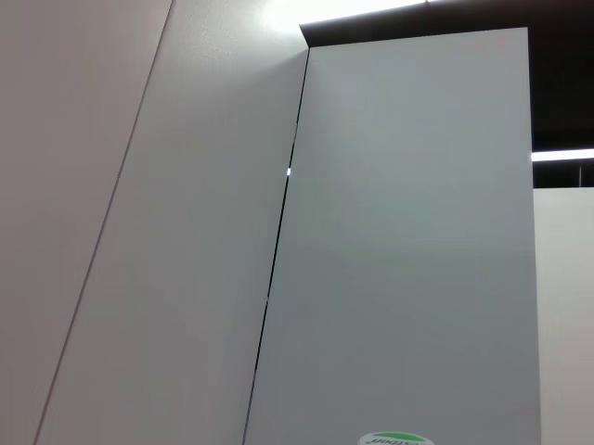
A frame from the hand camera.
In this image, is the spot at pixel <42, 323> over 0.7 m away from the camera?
no

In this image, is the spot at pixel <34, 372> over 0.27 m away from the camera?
yes

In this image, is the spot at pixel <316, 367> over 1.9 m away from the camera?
no

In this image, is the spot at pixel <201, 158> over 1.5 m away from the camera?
no

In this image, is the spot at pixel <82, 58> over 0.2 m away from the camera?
yes

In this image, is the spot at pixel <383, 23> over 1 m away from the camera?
yes

